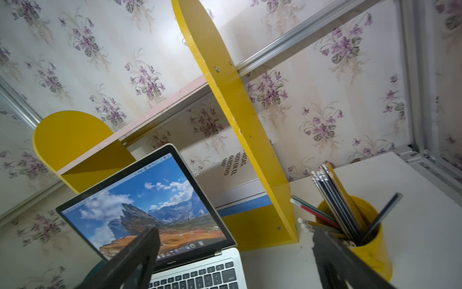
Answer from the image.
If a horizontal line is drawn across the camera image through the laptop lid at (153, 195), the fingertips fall below it.
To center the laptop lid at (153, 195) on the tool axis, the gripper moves 5.3 in left and 4.2 in down.
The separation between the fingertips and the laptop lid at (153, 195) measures 8.8 in.
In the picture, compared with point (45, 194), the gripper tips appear lower.
